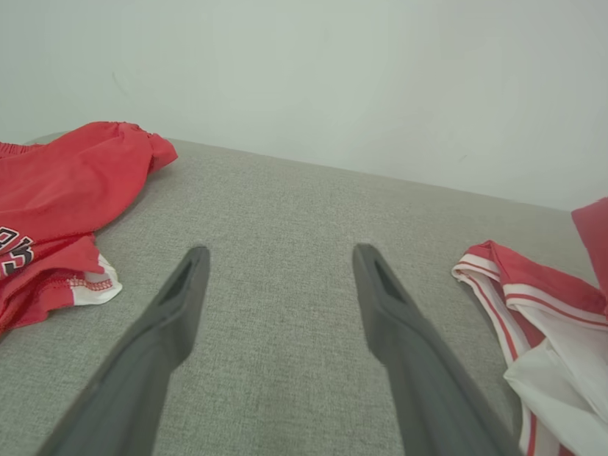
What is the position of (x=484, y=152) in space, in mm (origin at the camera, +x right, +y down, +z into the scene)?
(300, -126, 620)

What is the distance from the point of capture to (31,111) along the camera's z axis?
580mm

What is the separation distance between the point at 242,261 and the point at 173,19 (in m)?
0.455

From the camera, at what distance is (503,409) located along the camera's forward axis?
196 millimetres

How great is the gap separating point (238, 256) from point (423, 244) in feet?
0.532

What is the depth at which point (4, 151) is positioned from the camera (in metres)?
0.302

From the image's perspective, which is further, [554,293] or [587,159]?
[587,159]

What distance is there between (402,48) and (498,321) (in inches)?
17.53

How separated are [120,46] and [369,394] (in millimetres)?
603

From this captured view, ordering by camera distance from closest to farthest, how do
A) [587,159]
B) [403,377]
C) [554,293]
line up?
[403,377] → [554,293] → [587,159]

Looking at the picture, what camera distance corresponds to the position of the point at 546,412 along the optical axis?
0.185m

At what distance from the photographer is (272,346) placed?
0.657ft

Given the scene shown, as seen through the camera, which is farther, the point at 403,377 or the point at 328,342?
the point at 328,342

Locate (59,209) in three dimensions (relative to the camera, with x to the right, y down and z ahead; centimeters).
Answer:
(-16.6, -1.3, 22.6)

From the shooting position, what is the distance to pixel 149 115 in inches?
23.14

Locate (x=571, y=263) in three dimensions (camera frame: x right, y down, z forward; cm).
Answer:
(24.7, 3.3, 34.0)

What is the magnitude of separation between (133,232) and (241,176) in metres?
0.142

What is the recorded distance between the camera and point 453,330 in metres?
0.236

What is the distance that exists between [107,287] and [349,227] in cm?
19.7

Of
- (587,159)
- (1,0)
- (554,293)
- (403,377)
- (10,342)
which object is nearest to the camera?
(403,377)

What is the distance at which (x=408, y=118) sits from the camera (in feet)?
1.950

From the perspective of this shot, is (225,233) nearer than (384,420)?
No

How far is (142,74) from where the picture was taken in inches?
21.94
